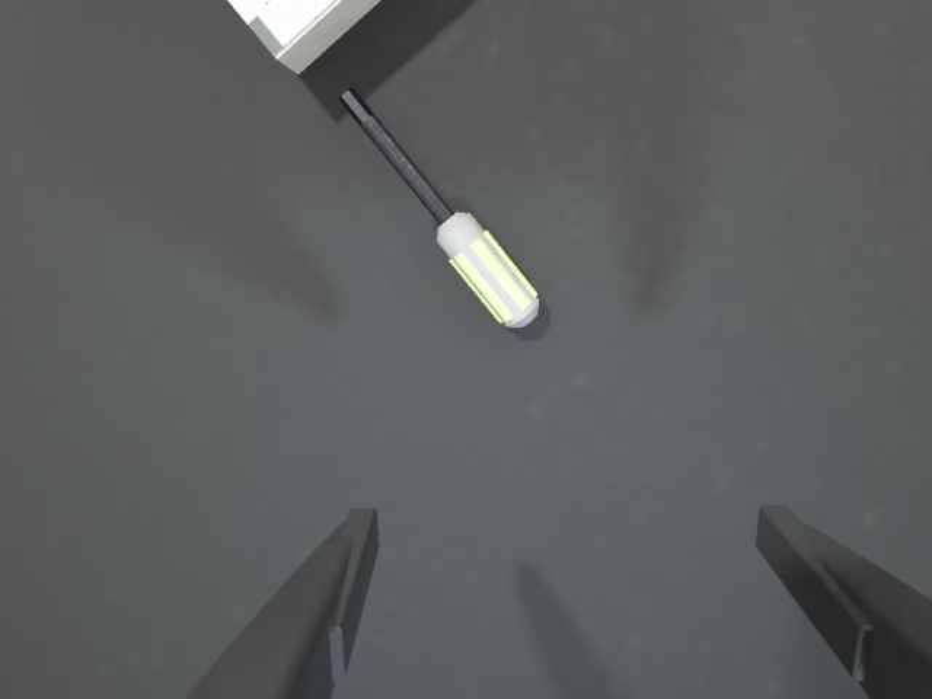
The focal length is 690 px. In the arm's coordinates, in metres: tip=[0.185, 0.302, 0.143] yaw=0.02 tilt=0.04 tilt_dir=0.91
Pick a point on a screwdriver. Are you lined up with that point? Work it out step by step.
Screwdriver: pixel (456, 232)
Spot straight below the gripper: (528, 406)
Error right in the picture ~ -0.024 m
Error up in the picture ~ 0.059 m
Picture right, in the arm's axes = (cos(yaw), sin(yaw)) = (cos(0.02), sin(0.02)) = (1.000, 0.020)
Picture up, in the arm's axes = (-sin(yaw), cos(yaw)) = (-0.020, 1.000)
Move = error right * picture right + error up * picture up = -0.024 * (1.000, 0.020) + 0.059 * (-0.020, 1.000) = (-0.025, 0.059) m
Goal = tip + move = (0.185, 0.302) + (-0.025, 0.059) = (0.160, 0.361) m
Length of the move = sqrt((-0.025)**2 + 0.059**2) = 0.064 m
Lined up (within 0.02 m)? 0.064 >= 0.02, so no
